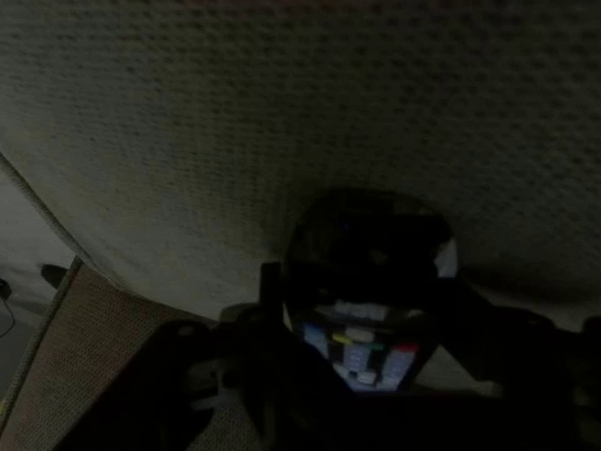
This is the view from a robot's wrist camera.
<question>Which has the lower depth value, the spot at <292, 164> or the spot at <231, 290>?</question>
<answer>The spot at <292, 164>, I think.</answer>
<question>Tell me the distance from the viewpoint to the spot at <210, 175>. [inches]</question>
<answer>5.7 inches from the camera.</answer>
<question>Along the viewing direction, how far away is the spot at <313, 148> in inches?</question>
<answer>The spot at <313, 148> sits about 4.6 inches away.</answer>
